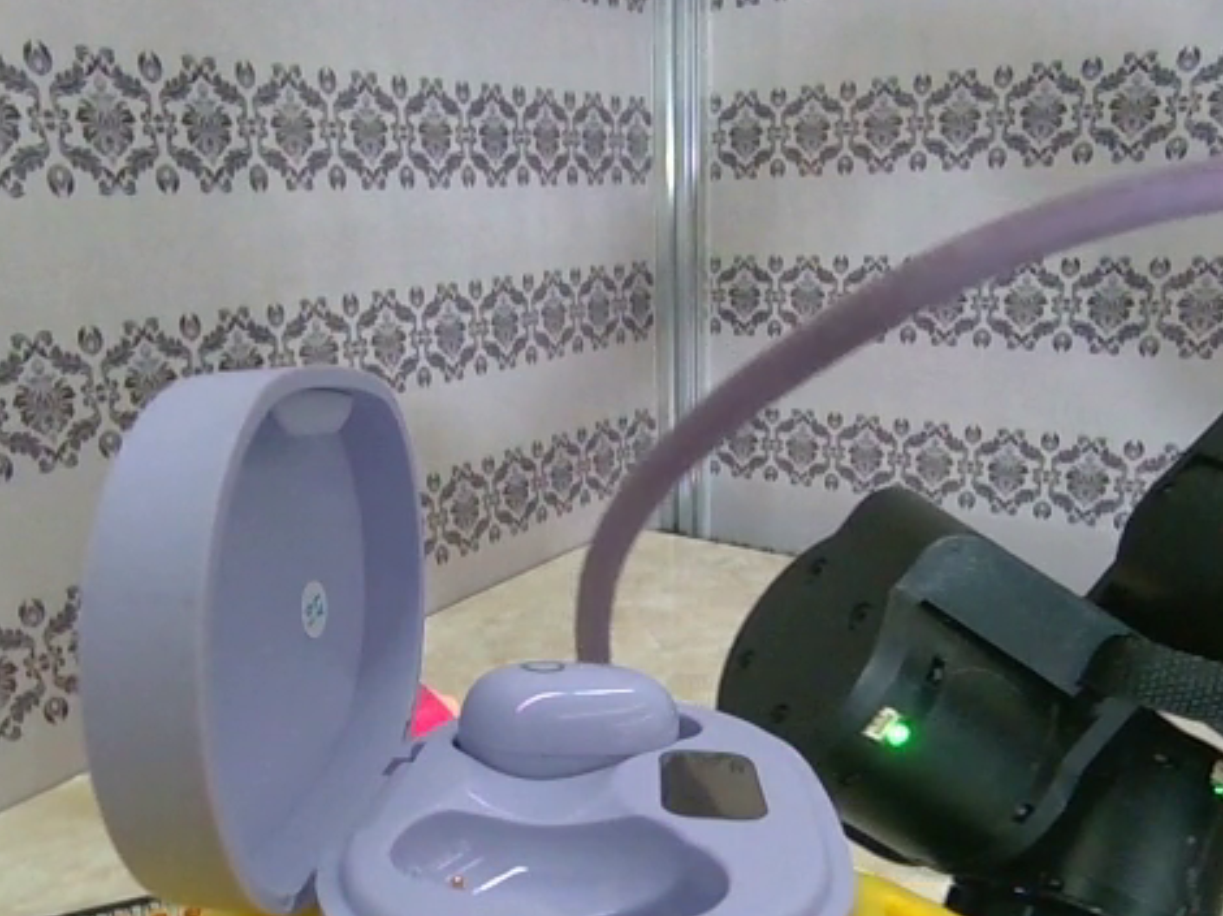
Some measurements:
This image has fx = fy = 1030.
(1) If someone blew on the lid from the side facing away from the middle of the photo, which way would it drift in the image, left or right? Format: JSON
Solution: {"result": "right"}
(2) With y measured upward from the image's bottom edge, which of the lid or the seated lavender earbud seen at 545,722 comes first when sorting by y descending? Format: JSON
Solution: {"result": "the lid"}
(3) Because of the lid, which side of the frame is the safe lane, left or right? Format: JSON
Solution: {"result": "right"}
(4) Rotate this image 180 degrees: would the seated lavender earbud seen at 545,722 then appear higher than the lid? Format: JSON
Solution: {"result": "yes"}
